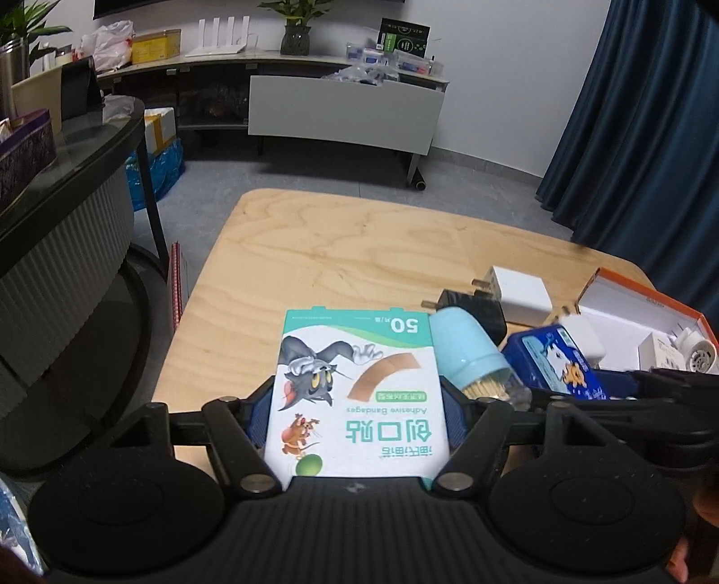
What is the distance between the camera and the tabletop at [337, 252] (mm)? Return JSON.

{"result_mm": 266}

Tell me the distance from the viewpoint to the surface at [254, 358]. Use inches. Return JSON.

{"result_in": 7.4}

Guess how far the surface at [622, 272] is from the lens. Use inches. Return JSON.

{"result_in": 14.1}

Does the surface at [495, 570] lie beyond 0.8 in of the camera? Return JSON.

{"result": true}

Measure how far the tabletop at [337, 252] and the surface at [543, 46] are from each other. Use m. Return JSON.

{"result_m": 1.539}

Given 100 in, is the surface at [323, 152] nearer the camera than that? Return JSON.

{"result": true}

